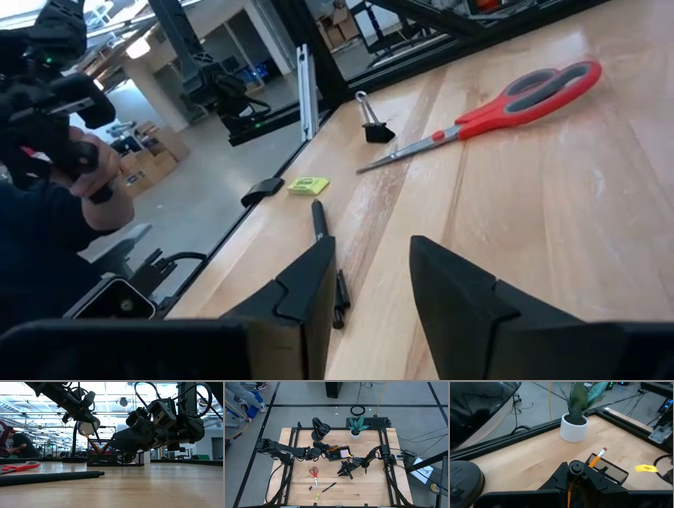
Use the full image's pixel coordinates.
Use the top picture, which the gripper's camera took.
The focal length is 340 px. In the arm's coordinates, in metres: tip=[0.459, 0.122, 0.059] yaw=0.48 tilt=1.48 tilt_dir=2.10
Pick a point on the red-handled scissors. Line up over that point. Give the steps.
Red-handled scissors: pixel (503, 104)
Spot straight below the gripper: (444, 371)
Gap right in the image ≈ 0.108 m
Gap up in the image ≈ 0.178 m
Image right, in the arm's axes = (cos(yaw), sin(yaw)) = (cos(0.48), sin(0.48)) = (0.887, 0.462)
Image up, in the arm's axes = (-sin(yaw), cos(yaw)) = (-0.462, 0.887)
Move = gap right × image right + gap up × image up = 0.108 × (0.887, 0.462) + 0.178 × (-0.462, 0.887) = (0.014, 0.208) m
New position = tip + move = (0.459, 0.122) + (0.014, 0.208) = (0.473, 0.330) m
Distance to move = √(0.014² + 0.208²) = 0.208 m
Lined up already (within 0.02 m)? 0.208 ≥ 0.02, so no
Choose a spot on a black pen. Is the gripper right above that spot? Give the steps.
Black pen: pixel (319, 221)
Spot straight below the gripper: (444, 371)
Gap right in the image ≈ -0.059 m
Gap up in the image ≈ 0.141 m
Image right, in the arm's axes = (cos(yaw), sin(yaw)) = (cos(0.48), sin(0.48)) = (0.887, 0.462)
Image up, in the arm's axes = (-sin(yaw), cos(yaw)) = (-0.462, 0.887)
Move = gap right × image right + gap up × image up = -0.059 × (0.887, 0.462) + 0.141 × (-0.462, 0.887) = (-0.117, 0.098) m
New position = tip + move = (0.459, 0.122) + (-0.117, 0.098) = (0.342, 0.220) m
Distance to move = √((-0.117)² + 0.098²) = 0.153 m
Lined up (within 0.02 m)? 0.153 ≥ 0.02, so no
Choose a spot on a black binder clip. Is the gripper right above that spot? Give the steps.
Black binder clip: pixel (371, 127)
Spot straight below the gripper: (444, 371)
Gap right in the image ≈ 0.004 m
Gap up in the image ≈ 0.258 m
Image right, in the arm's axes = (cos(yaw), sin(yaw)) = (cos(0.48), sin(0.48)) = (0.887, 0.462)
Image up, in the arm's axes = (-sin(yaw), cos(yaw)) = (-0.462, 0.887)
Move = gap right × image right + gap up × image up = 0.004 × (0.887, 0.462) + 0.258 × (-0.462, 0.887) = (-0.116, 0.231) m
New position = tip + move = (0.459, 0.122) + (-0.116, 0.231) = (0.343, 0.353) m
Distance to move = √((-0.116)² + 0.231²) = 0.258 m
Lined up (within 0.02 m)? 0.258 ≥ 0.02, so no
